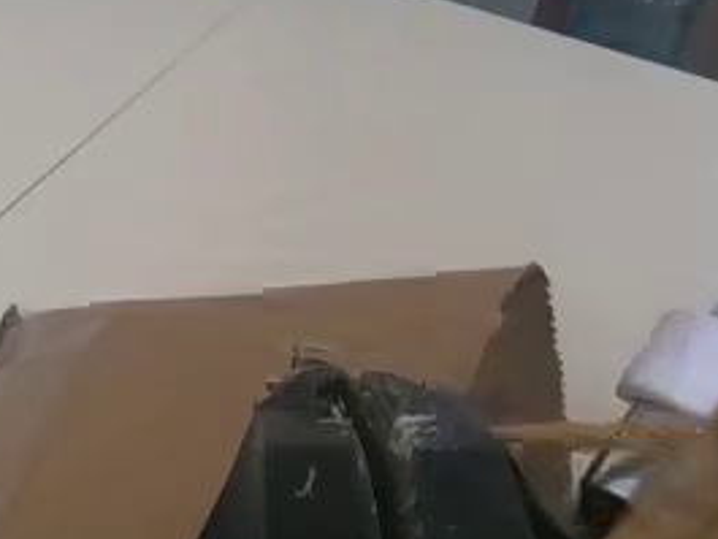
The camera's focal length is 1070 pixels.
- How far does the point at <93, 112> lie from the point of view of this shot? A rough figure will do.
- 0.49 meters
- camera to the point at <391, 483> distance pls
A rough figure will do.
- 0.07 meters
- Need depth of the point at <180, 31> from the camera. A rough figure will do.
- 0.57 meters
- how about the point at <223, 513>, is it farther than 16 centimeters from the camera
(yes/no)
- no
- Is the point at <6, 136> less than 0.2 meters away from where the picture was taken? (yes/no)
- no
